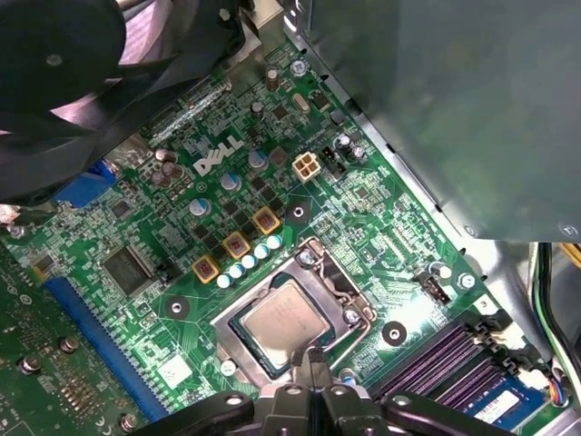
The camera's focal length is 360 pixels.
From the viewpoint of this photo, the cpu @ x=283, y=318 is 170 millimetres away.
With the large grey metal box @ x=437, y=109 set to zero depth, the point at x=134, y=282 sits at 49 millimetres.
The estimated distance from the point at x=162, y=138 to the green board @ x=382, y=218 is 116 millimetres.
